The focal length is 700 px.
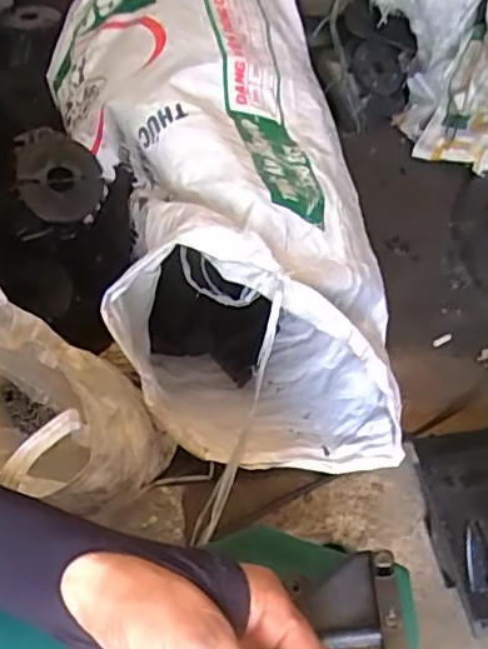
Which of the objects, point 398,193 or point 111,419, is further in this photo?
point 398,193

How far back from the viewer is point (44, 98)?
1332mm

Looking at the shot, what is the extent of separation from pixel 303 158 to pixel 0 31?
0.767 meters

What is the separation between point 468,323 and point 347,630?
2.773 feet

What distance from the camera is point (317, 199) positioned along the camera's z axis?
84.5cm

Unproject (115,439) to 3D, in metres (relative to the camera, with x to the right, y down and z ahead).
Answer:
(-0.147, 0.133, 0.786)

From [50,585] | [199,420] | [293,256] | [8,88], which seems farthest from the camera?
[8,88]

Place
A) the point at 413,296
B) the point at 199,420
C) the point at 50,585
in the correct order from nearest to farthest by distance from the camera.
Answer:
the point at 50,585 < the point at 199,420 < the point at 413,296

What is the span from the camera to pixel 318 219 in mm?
842

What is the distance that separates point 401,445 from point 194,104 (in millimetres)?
515

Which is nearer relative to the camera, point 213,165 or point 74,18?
point 213,165

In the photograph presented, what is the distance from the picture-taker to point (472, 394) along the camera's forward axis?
1.044 meters

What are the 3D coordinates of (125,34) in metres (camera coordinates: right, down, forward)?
(-0.172, -0.416, 1.054)

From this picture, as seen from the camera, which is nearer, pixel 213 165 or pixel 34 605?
pixel 34 605

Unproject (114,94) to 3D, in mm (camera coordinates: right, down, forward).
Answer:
(-179, -313, 991)

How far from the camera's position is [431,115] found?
1384 millimetres

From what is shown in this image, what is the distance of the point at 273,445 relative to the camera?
3.022ft

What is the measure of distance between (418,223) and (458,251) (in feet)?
0.288

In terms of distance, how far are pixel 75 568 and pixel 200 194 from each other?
23.95 inches

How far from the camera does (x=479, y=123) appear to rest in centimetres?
130.2

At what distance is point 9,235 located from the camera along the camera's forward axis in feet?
3.134

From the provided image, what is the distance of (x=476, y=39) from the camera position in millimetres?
1338

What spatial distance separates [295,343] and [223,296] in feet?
0.927
